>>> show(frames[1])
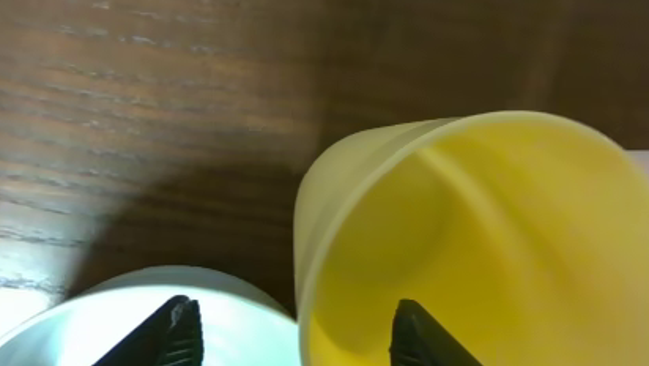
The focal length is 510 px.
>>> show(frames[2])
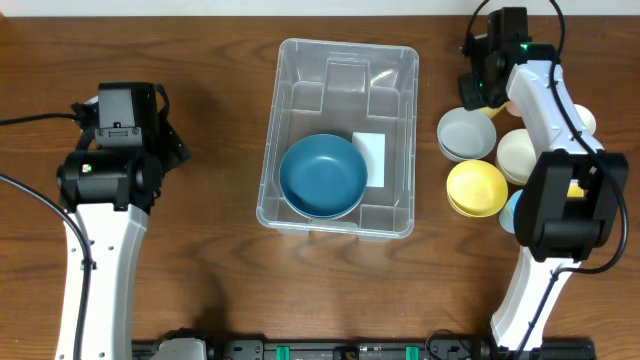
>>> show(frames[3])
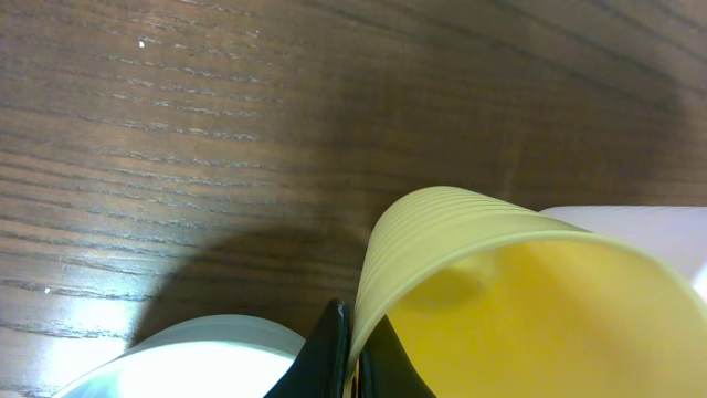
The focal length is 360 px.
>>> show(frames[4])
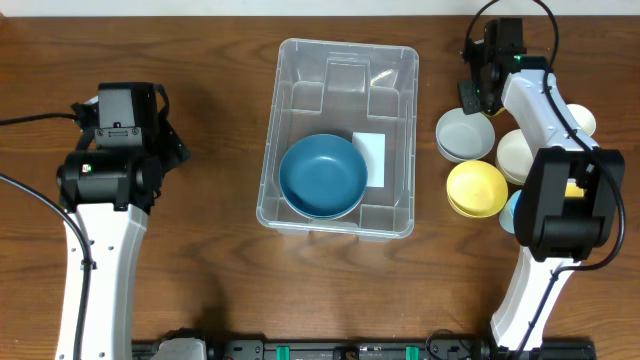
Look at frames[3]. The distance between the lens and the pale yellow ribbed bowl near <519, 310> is 12.7 cm.
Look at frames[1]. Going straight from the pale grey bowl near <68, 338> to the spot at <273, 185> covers 8.3 cm.
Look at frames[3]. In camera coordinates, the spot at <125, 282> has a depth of 14.2 cm.
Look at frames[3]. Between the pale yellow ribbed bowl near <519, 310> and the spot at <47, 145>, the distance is 18.4 cm.
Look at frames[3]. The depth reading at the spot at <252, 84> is 14.3 cm.
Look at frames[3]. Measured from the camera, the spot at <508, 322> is 12.9 cm away.
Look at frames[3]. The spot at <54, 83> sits 13.1 cm from the camera.
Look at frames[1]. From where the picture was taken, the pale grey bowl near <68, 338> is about 16.4 cm away.
